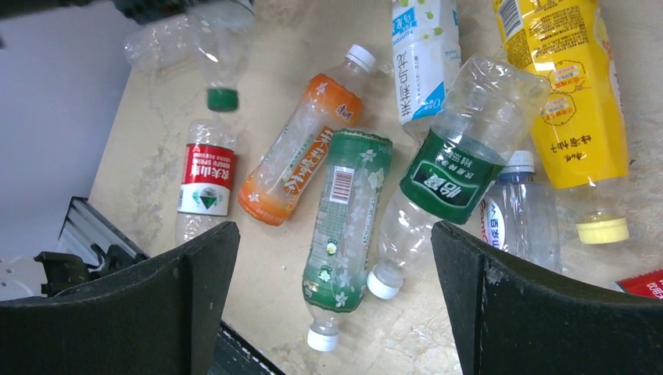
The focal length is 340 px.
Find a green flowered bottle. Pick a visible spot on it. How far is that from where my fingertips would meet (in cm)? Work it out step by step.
Where the fingertips would meet: pixel (334, 228), depth ≈ 15.0 cm
Green flowered bottle: pixel (360, 150), depth ≈ 31.7 cm
Forward = object depth - fingertip depth = 31.7 - 15.0 = 16.7 cm
Right of the fingertips ≈ 2.2 cm
Down from the fingertips ≈ -5.5 cm
Total distance = √(forward² + right² + down²) = √(16.7² + 2.2² + (-5.5)²) = 17.7 cm
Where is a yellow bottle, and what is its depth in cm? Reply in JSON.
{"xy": [553, 29], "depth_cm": 24.2}
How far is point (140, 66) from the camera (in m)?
0.588
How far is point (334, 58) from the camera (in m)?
0.419
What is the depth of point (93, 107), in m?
0.661
